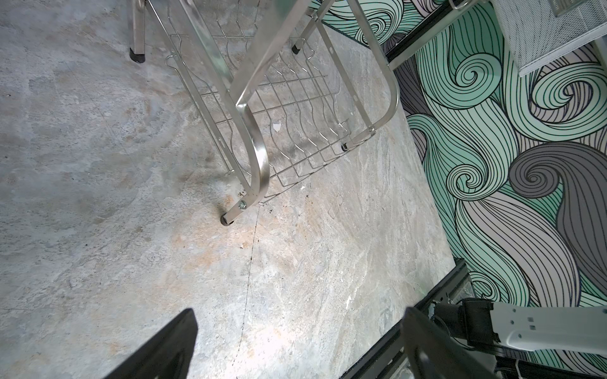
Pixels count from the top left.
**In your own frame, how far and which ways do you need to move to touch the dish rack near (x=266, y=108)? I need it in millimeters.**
53 left; 46 up; 340 forward

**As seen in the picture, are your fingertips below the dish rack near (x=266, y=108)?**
yes

